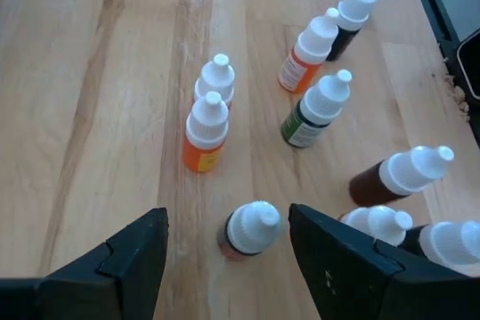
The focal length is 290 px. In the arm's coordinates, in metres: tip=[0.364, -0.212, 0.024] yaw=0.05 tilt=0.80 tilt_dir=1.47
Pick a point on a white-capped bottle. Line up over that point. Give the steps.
White-capped bottle: at (248, 228)
Where the gripper would land: (226, 213)
Gap right in the picture: about 0.006 m
Gap up in the picture: about -0.008 m
Picture right, in the arm's axes = (cos(yaw), sin(yaw)) = (cos(0.05), sin(0.05)) = (0.999, 0.050)
Picture up, in the arm's axes = (-sin(yaw), cos(yaw)) = (-0.050, 0.999)
Move = gap right * picture right + gap up * picture up = 0.006 * (0.999, 0.050) + (-0.008) * (-0.050, 0.999) = (0.006, -0.008) m
Target = tip + move = (0.364, -0.212) + (0.006, -0.008) = (0.370, -0.220) m
Length of the move = sqrt(0.006^2 + (-0.008)^2) = 0.010 m
Lined up to begin with (within 0.02 m)? 0.010 < 0.02, so yes
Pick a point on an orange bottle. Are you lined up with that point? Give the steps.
Orange bottle: at (205, 133)
Where the gripper would land: (226, 213)
Gap right in the picture: about -0.008 m
Gap up in the picture: about 0.030 m
Picture right, in the arm's axes = (cos(yaw), sin(yaw)) = (cos(0.05), sin(0.05)) = (0.999, 0.050)
Picture up, in the arm's axes = (-sin(yaw), cos(yaw)) = (-0.050, 0.999)
Move = gap right * picture right + gap up * picture up = -0.008 * (0.999, 0.050) + 0.030 * (-0.050, 0.999) = (-0.009, 0.030) m
Target = tip + move = (0.364, -0.212) + (-0.009, 0.030) = (0.355, -0.182) m
Length of the move = sqrt((-0.009)^2 + 0.030^2) = 0.031 m
Lined up (within 0.02 m)? 0.031 >= 0.02, so no
